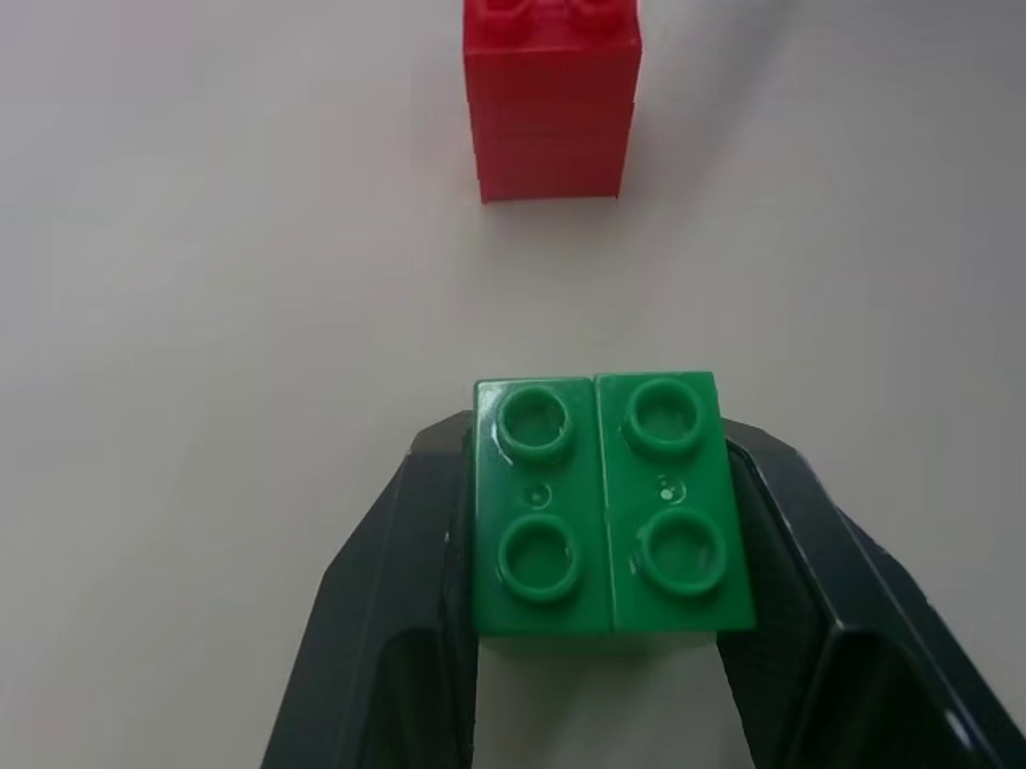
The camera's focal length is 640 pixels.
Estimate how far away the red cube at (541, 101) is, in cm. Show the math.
Real size ≈ 3.2 cm
Edge pixels: (468, 101), (634, 101)
Size in pixels = 634 - 468 = 166 px
Depth = focal length × real size / size in pixels = 640 × 3.2 / 166 = 12.3 cm
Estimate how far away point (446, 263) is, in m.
0.14
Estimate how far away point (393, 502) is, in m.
0.07
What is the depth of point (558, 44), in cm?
11.3
